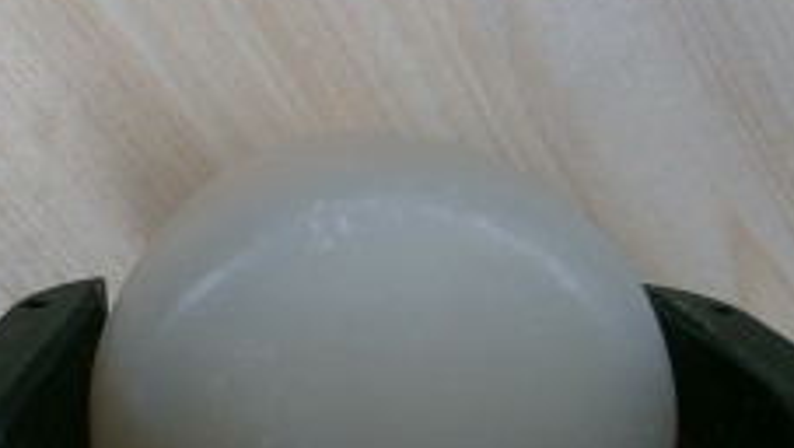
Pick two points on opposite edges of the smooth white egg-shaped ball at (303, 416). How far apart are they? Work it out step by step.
Real span ~ 6.3 cm
Edges: (92, 416), (673, 416)
Apparent span = 673 - 92 = 581 px
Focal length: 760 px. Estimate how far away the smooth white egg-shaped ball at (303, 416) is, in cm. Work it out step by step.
Distance from the camera = focal length * real span / apparent span = 760 * 6.3 / 581 = 8.2 cm
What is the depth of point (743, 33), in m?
0.131
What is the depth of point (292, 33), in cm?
12.6
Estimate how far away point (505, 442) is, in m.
0.078
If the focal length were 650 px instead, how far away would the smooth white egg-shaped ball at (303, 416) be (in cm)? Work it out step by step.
Distance from the camera = focal length * real span / apparent span = 650 * 6.3 / 581 = 7.0 cm
